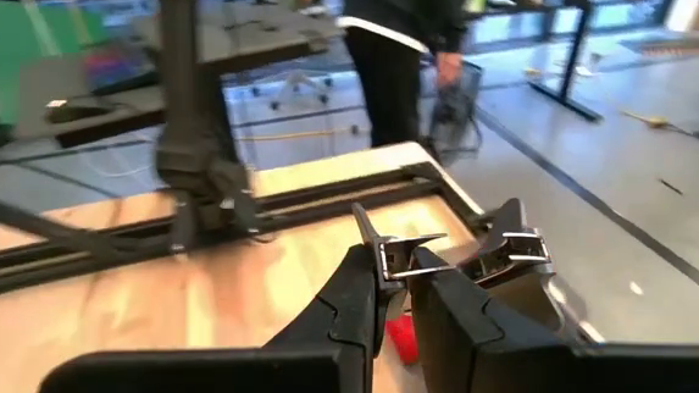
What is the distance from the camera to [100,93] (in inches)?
36.71

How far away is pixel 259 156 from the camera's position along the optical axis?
8.150ft

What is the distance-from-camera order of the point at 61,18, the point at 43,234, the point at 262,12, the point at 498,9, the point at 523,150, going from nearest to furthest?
the point at 43,234, the point at 262,12, the point at 498,9, the point at 523,150, the point at 61,18

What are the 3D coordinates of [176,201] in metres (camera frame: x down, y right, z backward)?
(0.009, -0.276, -0.634)

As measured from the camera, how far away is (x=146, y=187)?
90.55 inches

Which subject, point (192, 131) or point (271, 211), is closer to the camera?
point (192, 131)

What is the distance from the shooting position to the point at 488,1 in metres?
2.308

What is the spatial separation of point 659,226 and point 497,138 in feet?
3.560

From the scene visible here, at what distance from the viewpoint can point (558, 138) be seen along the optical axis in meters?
2.623

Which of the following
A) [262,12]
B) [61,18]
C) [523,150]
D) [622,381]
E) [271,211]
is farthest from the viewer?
[61,18]

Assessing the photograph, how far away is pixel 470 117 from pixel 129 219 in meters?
1.965

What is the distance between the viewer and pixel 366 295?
0.245 feet

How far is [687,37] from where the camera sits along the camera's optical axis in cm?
415.7

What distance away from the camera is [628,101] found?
298.3 centimetres

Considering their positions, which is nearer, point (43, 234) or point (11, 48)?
point (43, 234)

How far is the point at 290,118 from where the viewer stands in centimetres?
287.9

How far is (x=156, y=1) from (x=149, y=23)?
0.911m

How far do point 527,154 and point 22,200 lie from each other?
301.4cm

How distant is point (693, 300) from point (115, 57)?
86.13 inches

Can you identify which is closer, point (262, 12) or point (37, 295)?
point (37, 295)

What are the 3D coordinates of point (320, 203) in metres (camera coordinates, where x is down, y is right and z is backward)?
(0.011, -0.048, -0.657)

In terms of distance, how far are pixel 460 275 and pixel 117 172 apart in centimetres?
278.1

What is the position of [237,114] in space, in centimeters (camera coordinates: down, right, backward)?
(-62.0, -84.2, -297.8)
